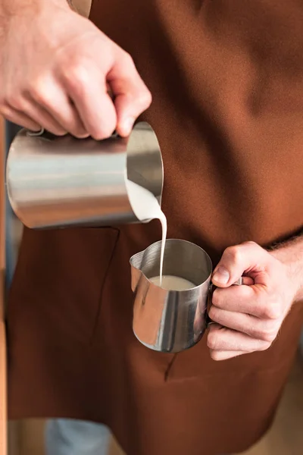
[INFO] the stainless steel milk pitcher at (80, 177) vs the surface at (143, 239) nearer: the stainless steel milk pitcher at (80, 177)
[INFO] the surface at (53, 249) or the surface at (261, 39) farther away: the surface at (53, 249)
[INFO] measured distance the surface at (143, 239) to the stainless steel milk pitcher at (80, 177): 0.167 m
